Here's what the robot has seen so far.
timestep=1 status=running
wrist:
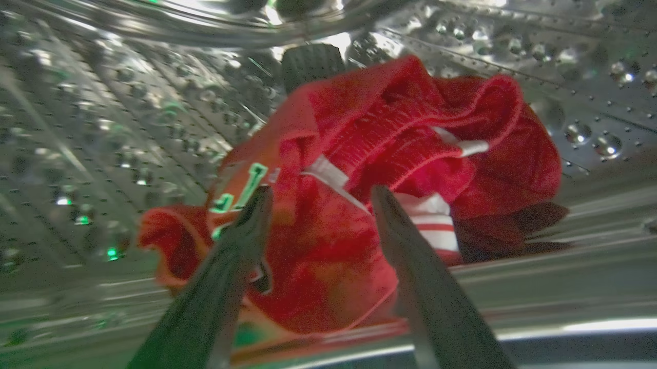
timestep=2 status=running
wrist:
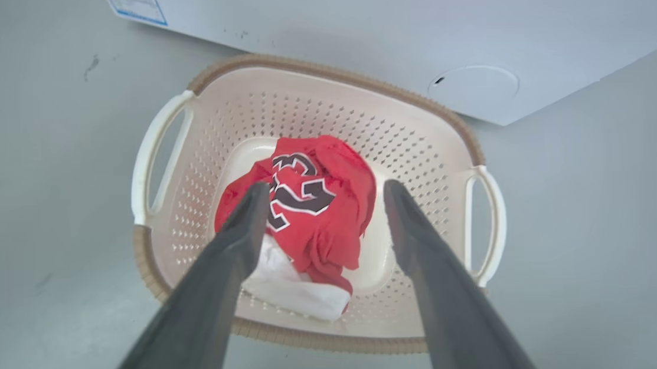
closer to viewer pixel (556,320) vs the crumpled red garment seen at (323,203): the crumpled red garment seen at (323,203)
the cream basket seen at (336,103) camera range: 32.3 centimetres
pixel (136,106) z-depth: 39.6 centimetres
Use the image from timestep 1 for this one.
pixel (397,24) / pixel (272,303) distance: 29.0 centimetres
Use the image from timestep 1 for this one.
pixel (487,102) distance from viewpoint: 17.0 centimetres
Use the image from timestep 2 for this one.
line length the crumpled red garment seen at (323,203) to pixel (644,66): 85.8 centimetres
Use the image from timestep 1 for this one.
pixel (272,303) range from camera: 10.5 centimetres
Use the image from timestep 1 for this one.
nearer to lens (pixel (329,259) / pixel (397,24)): pixel (329,259)
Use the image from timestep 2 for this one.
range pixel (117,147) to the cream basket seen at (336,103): 29.3 centimetres
